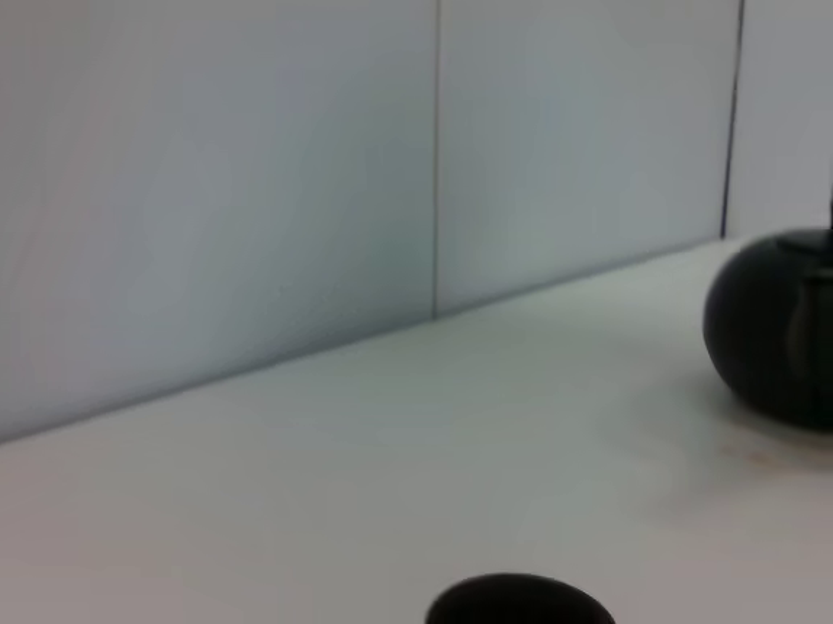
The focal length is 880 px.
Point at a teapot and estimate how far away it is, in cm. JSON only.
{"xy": [782, 349], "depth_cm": 40.9}
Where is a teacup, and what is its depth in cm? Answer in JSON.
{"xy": [521, 602], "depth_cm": 24.9}
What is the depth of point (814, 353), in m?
0.379
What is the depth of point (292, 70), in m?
0.536
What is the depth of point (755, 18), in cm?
84.9
